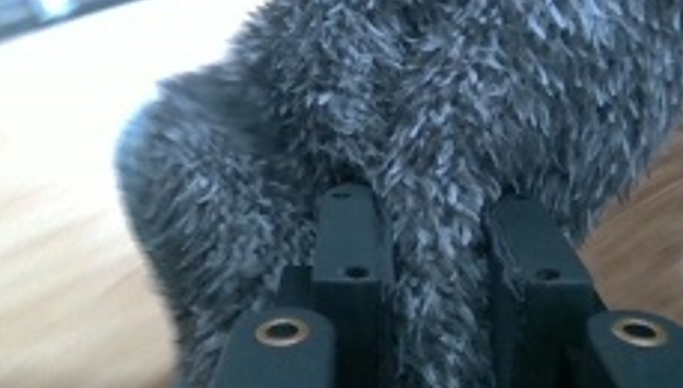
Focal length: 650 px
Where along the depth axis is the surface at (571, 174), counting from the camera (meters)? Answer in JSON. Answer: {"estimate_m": 0.11}
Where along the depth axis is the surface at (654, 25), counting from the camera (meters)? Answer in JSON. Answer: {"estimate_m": 0.10}
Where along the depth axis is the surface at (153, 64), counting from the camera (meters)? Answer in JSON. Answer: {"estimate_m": 0.41}
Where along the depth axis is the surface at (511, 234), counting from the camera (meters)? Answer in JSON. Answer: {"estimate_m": 0.09}
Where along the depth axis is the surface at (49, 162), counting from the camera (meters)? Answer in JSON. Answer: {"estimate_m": 0.35}
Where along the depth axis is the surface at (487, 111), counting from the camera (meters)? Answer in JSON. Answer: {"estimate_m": 0.10}
